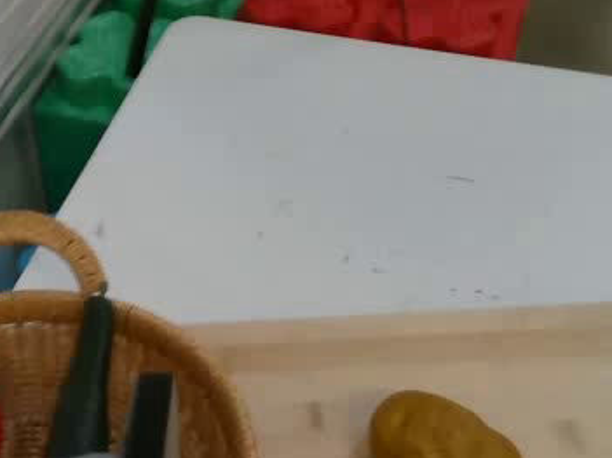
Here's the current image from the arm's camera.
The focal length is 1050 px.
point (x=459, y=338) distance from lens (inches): 28.1
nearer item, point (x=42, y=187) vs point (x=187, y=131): point (x=187, y=131)
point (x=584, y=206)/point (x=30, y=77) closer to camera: point (x=584, y=206)
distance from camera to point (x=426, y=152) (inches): 34.6
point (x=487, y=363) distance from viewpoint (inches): 27.6
